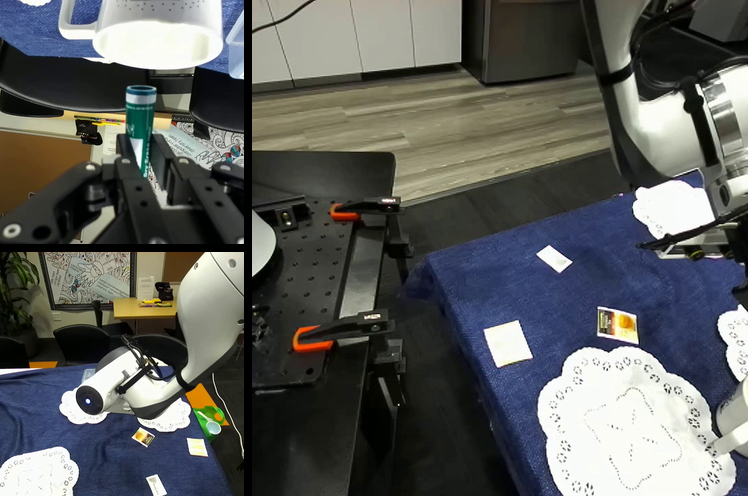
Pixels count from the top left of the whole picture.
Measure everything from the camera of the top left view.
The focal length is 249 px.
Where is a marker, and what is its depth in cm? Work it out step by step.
Pixel: (141, 118)
Edges: (125, 129), (151, 132)
Apparent size = √((151 − 125)² + (132 − 129)²) = 26 px
Real size ≈ 1.6 cm
Distance = focal length × real size ÷ apparent size = 249 × 1.6 ÷ 26 = 15.3 cm
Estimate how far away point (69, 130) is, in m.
2.587
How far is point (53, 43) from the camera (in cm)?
44.4
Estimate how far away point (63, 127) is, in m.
2.604
